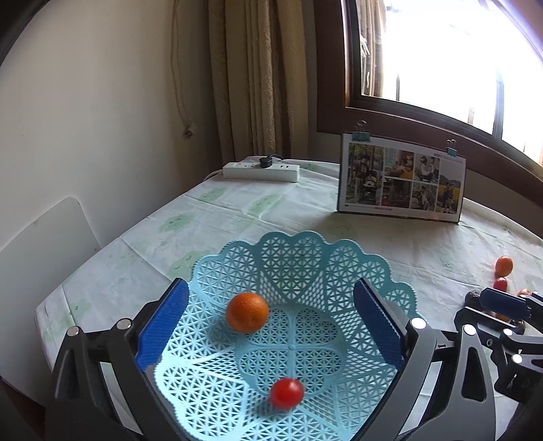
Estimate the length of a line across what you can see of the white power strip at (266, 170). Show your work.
True size ≈ 19.0 cm
Edges: (222, 168), (299, 173)
Size in the image = sqrt((299 - 222)^2 + (173 - 168)^2) = 77 px
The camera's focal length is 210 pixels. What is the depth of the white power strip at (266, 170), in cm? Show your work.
Depth = focal length * true size / size in the image = 210 * 19.0 / 77 = 51.8 cm
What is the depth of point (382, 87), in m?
0.737
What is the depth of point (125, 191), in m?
0.557
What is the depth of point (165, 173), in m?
0.679
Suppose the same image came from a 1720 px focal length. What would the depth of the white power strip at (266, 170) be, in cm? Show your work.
Depth = focal length * true size / size in the image = 1720 * 19.0 / 77 = 424.4 cm
